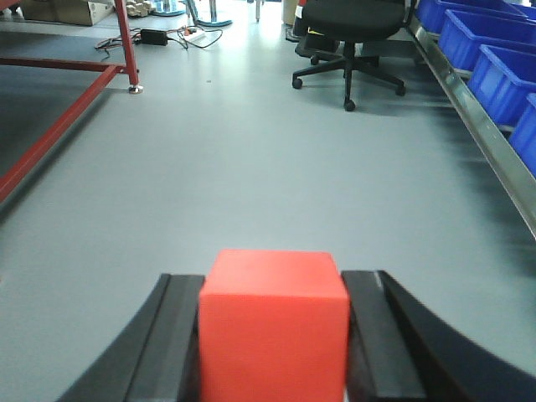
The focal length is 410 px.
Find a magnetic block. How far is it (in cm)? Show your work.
Pixel: (274, 307)
Edge pixels: (199, 326), (347, 326)
Size in pixels = 347 - 199 = 148 px
True size: about 3.3 cm
Depth = focal length * true size / size in pixels = 410 * 3.3 / 148 = 9.1 cm
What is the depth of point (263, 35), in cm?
302.9
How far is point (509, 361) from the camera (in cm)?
111.9
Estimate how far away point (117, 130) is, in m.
1.963
